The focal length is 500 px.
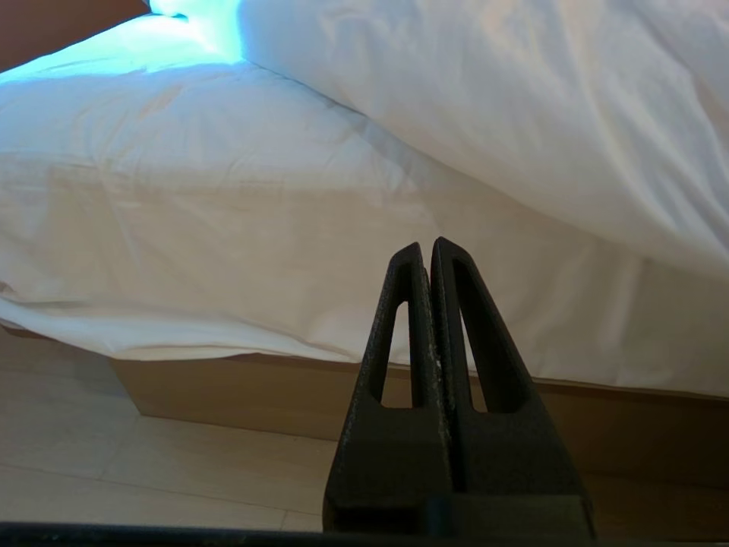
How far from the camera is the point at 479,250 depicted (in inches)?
18.86

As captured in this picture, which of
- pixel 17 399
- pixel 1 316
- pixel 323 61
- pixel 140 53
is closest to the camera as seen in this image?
pixel 323 61

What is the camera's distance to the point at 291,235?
0.514 meters

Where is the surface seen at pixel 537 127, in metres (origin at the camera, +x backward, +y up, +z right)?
(-0.339, 0.103, 0.123)

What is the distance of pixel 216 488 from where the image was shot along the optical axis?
808mm

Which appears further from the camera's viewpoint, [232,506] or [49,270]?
[232,506]

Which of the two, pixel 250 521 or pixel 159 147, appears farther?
pixel 250 521

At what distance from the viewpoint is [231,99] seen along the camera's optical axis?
1.842ft

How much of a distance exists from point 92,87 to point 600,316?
0.656 metres

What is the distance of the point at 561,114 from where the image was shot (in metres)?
0.334

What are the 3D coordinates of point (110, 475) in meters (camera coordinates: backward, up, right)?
(-0.838, -0.345, -0.431)

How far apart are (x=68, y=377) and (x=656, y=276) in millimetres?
1066

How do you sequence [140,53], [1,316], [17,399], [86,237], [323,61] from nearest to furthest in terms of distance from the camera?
[323,61] → [86,237] → [1,316] → [140,53] → [17,399]

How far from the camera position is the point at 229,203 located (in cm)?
51.2

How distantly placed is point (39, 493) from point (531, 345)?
0.841 meters

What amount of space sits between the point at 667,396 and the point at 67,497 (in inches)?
35.91

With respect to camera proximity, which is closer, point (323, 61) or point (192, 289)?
point (323, 61)

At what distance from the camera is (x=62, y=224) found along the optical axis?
580 millimetres

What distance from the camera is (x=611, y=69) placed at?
0.343m

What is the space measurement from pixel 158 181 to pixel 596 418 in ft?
2.029

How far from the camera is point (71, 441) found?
35.38 inches

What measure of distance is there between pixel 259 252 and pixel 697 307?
1.446 ft

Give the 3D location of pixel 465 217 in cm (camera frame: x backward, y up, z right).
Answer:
(-46.3, 5.3, 9.8)
